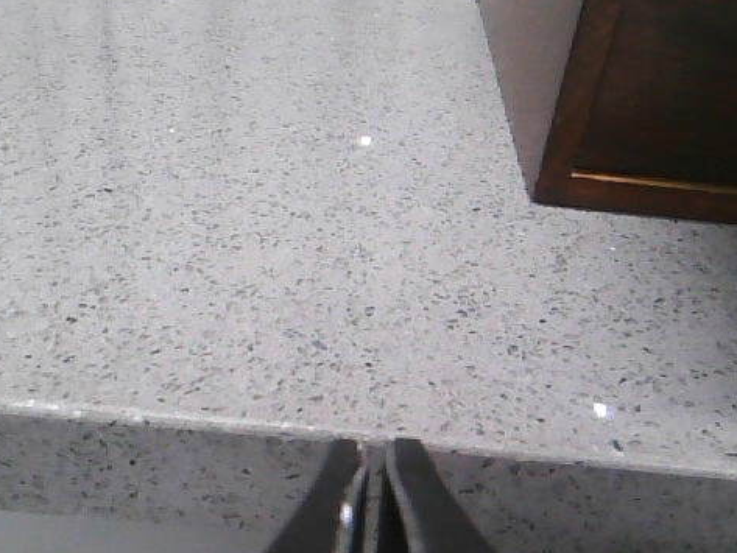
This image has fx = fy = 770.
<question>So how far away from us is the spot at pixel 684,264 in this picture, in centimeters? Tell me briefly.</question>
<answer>The depth is 25.5 cm.</answer>
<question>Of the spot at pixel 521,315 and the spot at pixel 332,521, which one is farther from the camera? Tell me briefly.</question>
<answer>The more distant is the spot at pixel 521,315.</answer>
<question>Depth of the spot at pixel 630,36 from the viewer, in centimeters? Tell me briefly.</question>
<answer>Depth: 25.1 cm.</answer>
